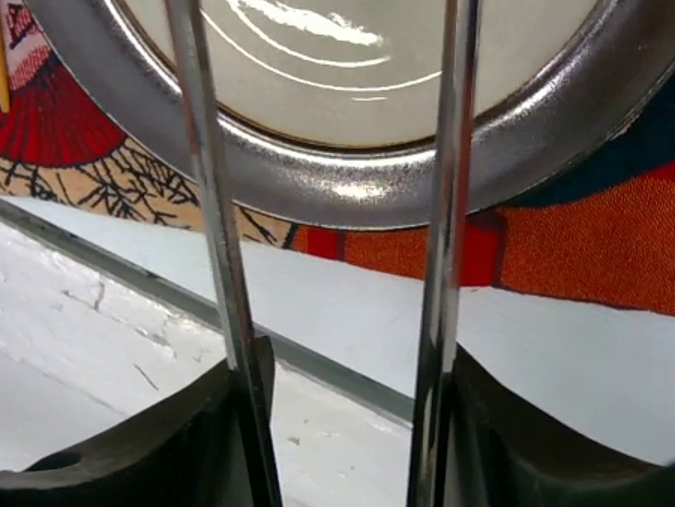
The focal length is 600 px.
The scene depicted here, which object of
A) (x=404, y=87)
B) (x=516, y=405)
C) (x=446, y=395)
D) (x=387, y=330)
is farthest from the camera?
(x=387, y=330)

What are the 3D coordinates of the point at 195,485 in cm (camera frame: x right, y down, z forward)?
(-2.0, 3.4, 8.6)

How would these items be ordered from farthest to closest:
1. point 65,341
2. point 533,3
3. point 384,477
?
point 65,341 > point 384,477 > point 533,3

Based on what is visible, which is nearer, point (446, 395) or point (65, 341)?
point (446, 395)

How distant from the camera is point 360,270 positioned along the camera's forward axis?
0.250 meters

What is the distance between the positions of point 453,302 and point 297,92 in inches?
3.86

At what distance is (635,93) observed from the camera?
0.164 meters

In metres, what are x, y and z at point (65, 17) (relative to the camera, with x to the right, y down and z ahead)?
(-0.089, -0.078, 0.201)

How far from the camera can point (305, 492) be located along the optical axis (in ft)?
1.056

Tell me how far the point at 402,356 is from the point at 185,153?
0.415 feet

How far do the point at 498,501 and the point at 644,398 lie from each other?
0.661 feet

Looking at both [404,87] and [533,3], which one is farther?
[404,87]

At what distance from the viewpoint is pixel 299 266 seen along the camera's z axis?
0.846ft

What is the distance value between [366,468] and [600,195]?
18.2cm

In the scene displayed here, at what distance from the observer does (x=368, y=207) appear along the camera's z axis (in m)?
0.203

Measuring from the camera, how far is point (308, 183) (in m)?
0.208

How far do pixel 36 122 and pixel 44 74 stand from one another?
2.2 cm

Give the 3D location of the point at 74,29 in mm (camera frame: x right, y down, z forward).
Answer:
(-87, -74, 202)

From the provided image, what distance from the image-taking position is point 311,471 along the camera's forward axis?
0.312m

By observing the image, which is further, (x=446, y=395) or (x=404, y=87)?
(x=404, y=87)

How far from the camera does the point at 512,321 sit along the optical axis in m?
0.240

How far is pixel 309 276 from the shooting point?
259 mm
